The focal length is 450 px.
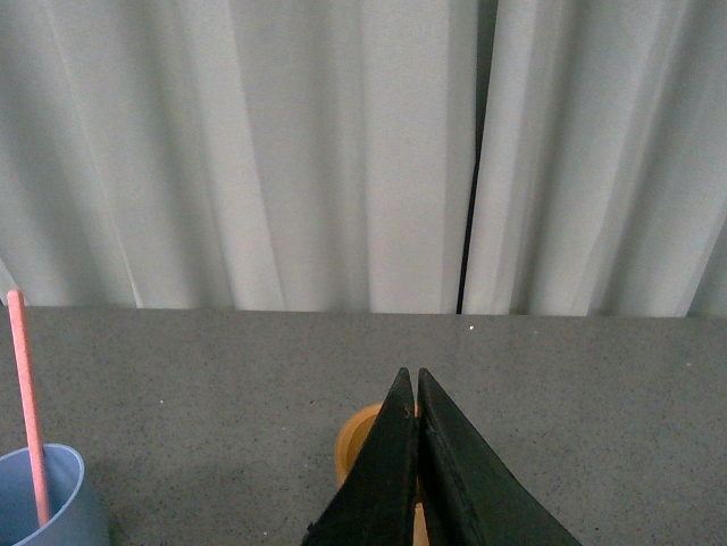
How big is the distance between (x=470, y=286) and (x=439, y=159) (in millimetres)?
189

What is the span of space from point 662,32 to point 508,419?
413 mm

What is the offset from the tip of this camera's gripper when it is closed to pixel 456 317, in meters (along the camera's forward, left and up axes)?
(0.520, -0.118, -0.031)

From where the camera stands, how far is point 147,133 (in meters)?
0.531

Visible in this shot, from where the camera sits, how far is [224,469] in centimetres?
41.6

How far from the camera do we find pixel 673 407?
0.471 meters

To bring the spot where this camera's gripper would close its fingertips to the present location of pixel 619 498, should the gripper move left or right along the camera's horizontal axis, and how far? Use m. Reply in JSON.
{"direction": "right", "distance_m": 0.210}

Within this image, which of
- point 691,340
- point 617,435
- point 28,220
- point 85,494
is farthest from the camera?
point 28,220

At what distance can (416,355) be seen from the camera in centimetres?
55.2

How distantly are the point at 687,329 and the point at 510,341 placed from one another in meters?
0.242

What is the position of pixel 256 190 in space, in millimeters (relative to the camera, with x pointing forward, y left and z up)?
(544, 130, 106)

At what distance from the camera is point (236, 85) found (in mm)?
476

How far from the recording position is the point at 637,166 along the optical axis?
1.774 ft

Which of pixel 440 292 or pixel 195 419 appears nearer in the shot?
pixel 195 419

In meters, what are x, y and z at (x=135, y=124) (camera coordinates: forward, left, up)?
(0.522, 0.266, 0.179)

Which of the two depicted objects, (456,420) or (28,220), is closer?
(456,420)

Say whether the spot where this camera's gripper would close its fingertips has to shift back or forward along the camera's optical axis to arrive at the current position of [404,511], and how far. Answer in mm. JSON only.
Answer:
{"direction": "back", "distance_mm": 39}

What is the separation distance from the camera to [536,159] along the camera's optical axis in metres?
0.542

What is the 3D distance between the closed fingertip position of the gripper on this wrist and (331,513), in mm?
42

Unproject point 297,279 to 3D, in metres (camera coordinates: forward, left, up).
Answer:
(0.618, 0.092, 0.000)

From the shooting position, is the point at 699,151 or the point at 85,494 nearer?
the point at 85,494

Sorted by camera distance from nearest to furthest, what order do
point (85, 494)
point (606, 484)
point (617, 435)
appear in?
point (85, 494), point (606, 484), point (617, 435)

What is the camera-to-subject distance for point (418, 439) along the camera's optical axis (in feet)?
0.268

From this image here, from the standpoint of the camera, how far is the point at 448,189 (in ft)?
1.736

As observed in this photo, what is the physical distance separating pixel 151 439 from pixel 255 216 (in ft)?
0.906

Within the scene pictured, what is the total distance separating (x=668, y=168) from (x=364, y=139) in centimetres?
37.0

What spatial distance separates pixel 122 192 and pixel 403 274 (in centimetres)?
37.1
